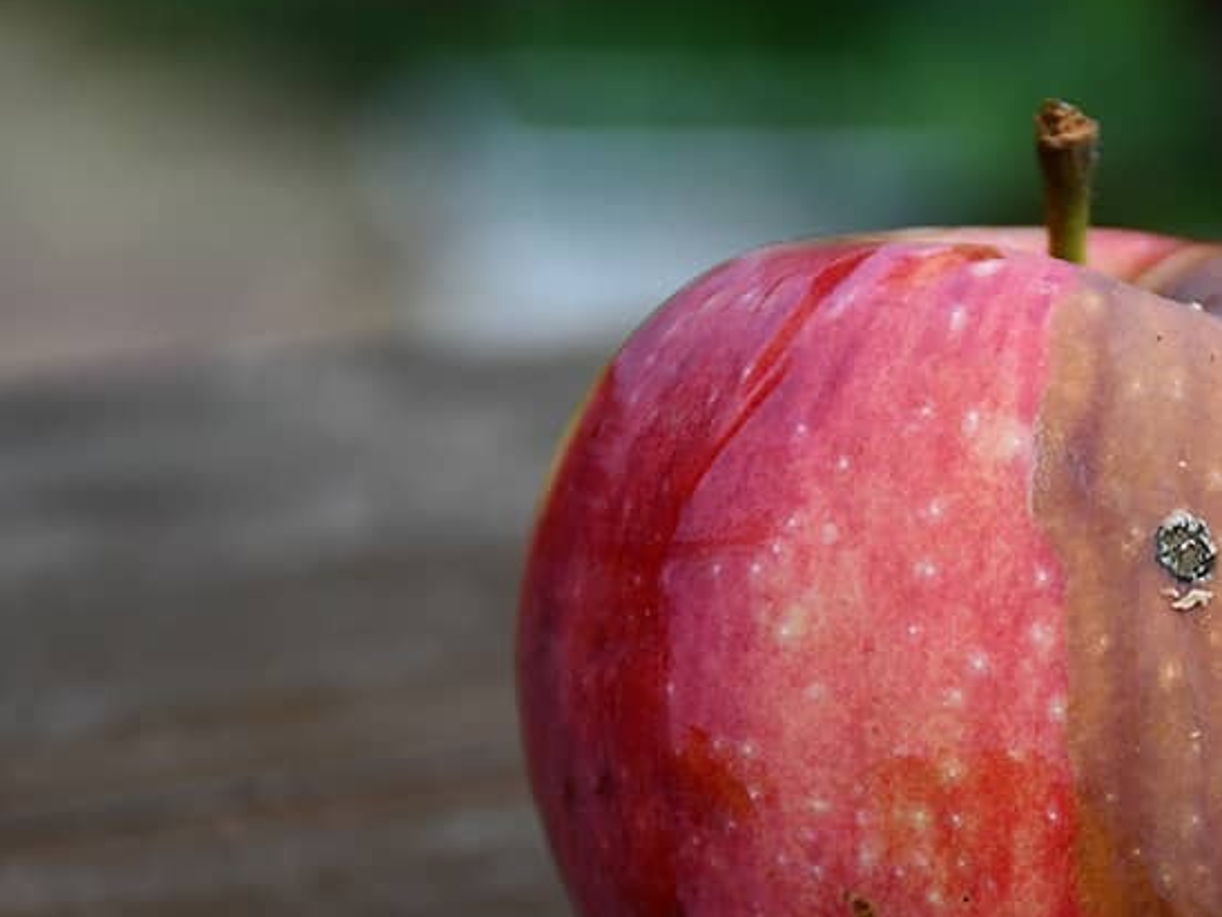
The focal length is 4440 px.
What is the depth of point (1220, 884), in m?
0.322
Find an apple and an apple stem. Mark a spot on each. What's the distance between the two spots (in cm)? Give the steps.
Apple: pixel (1015, 677), depth ≈ 31.6 cm
Apple stem: pixel (1067, 177), depth ≈ 33.5 cm
Difference in the image plane ≈ 3.8 cm
Depth difference = 33.5 − 31.6 = 1.9 cm
Straight-line distance = √(difference in the image plane² + depth difference²) = √(3.8² + 1.9²) = 4.2 cm
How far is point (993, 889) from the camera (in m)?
0.320
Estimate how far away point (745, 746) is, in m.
0.320
